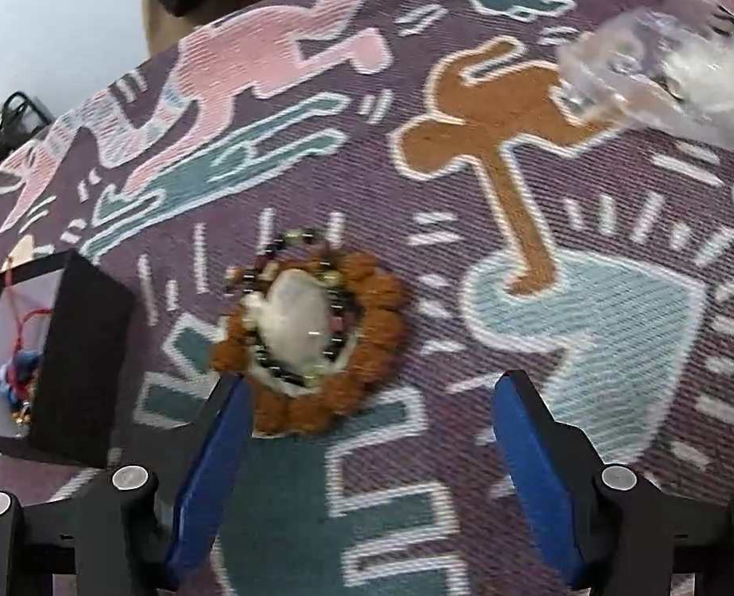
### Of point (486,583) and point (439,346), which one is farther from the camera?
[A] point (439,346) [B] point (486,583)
[A] point (439,346)

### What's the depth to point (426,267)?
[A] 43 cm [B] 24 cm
[B] 24 cm

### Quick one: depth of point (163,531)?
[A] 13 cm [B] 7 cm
[B] 7 cm

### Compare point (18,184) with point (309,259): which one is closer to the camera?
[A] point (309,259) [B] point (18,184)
[A] point (309,259)

